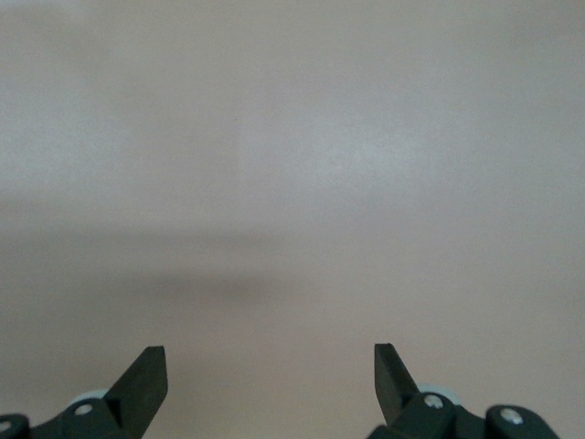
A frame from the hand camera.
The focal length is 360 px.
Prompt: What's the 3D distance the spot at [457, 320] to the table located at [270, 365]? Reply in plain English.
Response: Close to 0.339 m.

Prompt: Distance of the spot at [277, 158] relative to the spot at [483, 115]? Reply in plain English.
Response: roughly 0.348 m

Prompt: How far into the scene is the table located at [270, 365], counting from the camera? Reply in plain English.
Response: Approximately 0.629 m.

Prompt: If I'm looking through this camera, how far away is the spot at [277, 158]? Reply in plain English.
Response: 0.592 m or so.

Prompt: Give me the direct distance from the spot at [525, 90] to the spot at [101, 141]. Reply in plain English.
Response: About 0.708 m apart.

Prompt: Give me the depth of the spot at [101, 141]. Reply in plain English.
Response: Depth: 0.594 m.

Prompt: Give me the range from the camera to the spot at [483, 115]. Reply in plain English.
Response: Somewhere near 0.579 m.

